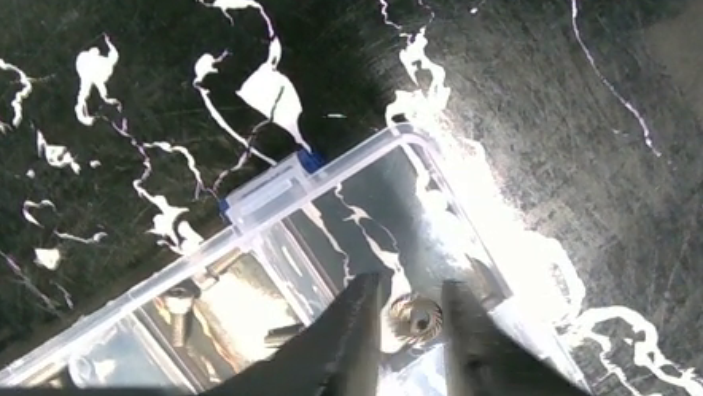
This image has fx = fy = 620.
Prompt: Guess how far the nut near 414,322 is from the lens. [inches]
Response: Roughly 7.5 inches from the viewpoint.

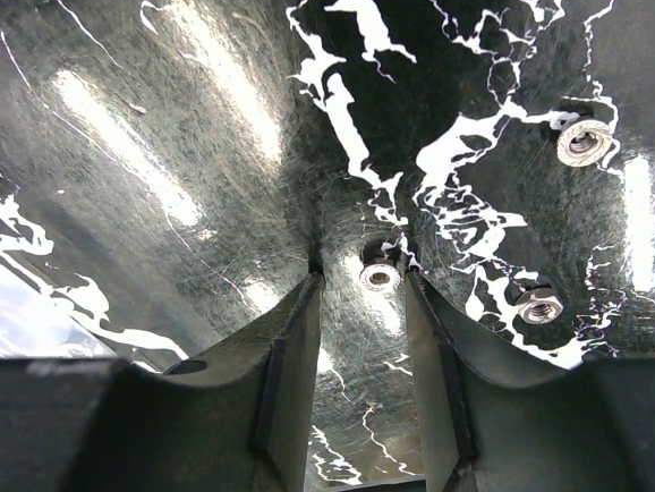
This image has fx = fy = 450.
Prompt: Guess how far the nut near 380,274 is from the lens. [inches]
Response: Roughly 5.7 inches from the viewpoint.

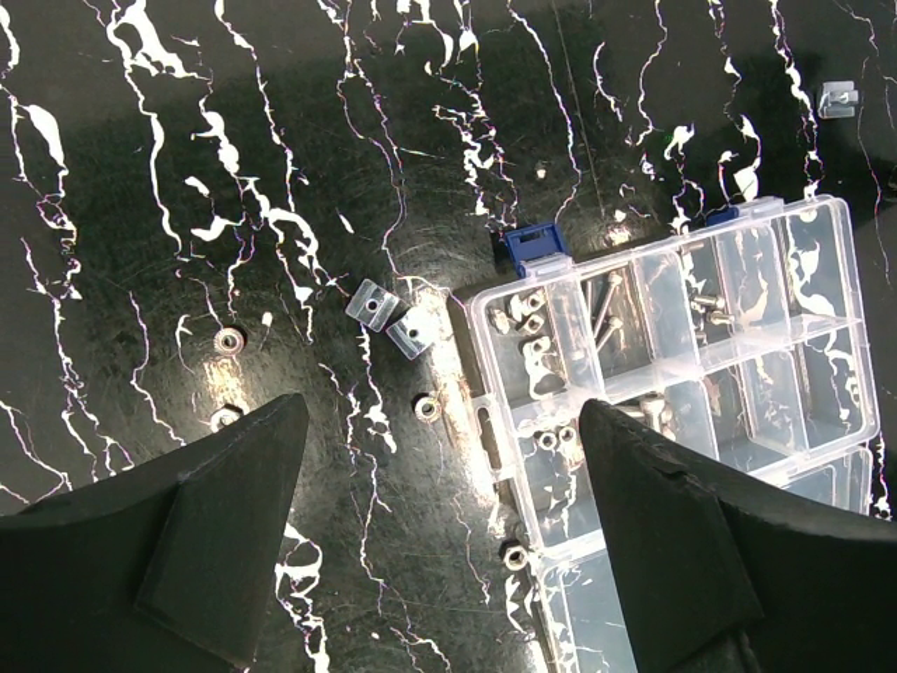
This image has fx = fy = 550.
Prompt: Guess how far the round nut near 425,407 is from the lens. [inches]
Response: Roughly 11.0 inches from the viewpoint.

